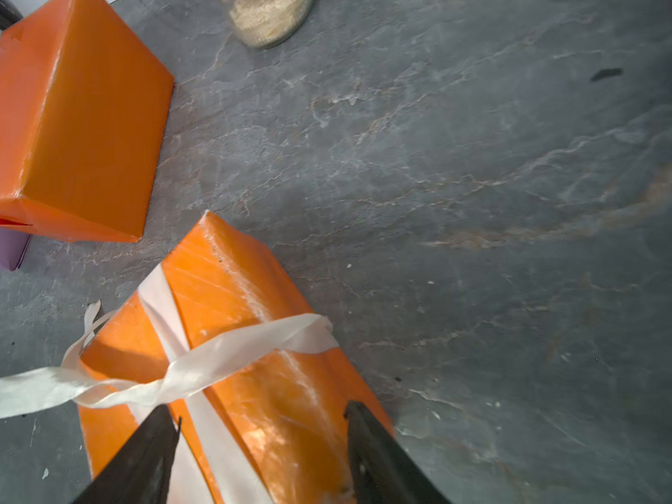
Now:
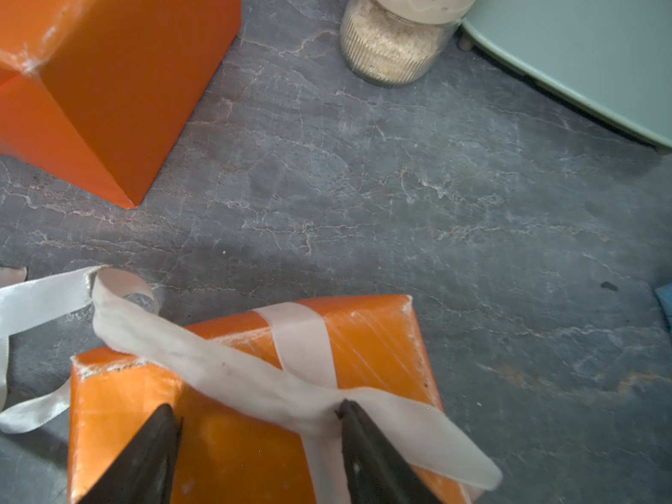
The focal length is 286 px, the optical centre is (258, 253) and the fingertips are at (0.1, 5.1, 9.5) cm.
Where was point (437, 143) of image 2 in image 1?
[341, 56]
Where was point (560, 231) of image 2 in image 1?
[512, 50]
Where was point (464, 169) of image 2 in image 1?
[373, 61]
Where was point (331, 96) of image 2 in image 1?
[243, 81]
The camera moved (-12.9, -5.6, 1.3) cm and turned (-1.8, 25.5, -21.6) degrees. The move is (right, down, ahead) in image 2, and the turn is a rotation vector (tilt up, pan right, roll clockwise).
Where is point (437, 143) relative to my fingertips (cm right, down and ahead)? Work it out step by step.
In image 1: (341, 56)
Lens distortion: small
Without the rotation = (341, 56) rotated by (1.8, -25.5, 21.6) degrees = (279, 78)
Disparity in x = 279 - 437 = -158 px
Pixels from centre = 279 - 258 = 21 px
Depth = (focal length × move right - pixels from centre × move ahead) / disparity = (286 × (-12.9) - 21 × 1.3) / (-158) = (-3689.4 - 27.3) / (-158) = -3716.7 / (-158) = 23.5 cm
Right of the camera ≈ 14.8 cm
Down from the camera ≈ -8.4 cm
Offset = (right, down, depth) - fingertips = (14.8, -8.4, 23.5) - (0.1, 5.1, 9.5) = (14.7, -13.5, 14.0) cm
Is that point where the fingertips would close? no
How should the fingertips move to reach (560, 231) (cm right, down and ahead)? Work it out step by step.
In image 1: (512, 50)
Lens distortion: small
Without the rotation = (512, 50) rotated by (1.8, -25.5, 21.6) degrees = (385, 153)
Disparity in x = 385 - 560 = -175 px
Pixels from centre = 385 - 258 = 127 px
Depth = (focal length × move right - pixels from centre × move ahead) / disparity = (286 × (-12.9) - 127 × 1.3) / (-175) = (-3689.4 - 165.1) / (-175) = -3854.5 / (-175) = 22.0 cm
Right of the camera ≈ 23.4 cm
Down from the camera ≈ -1.6 cm
Offset = (right, down, depth) - fingertips = (23.4, -1.6, 22.0) - (0.1, 5.1, 9.5) = (23.3, -6.7, 12.5) cm
Is that point where the fingertips would close? no
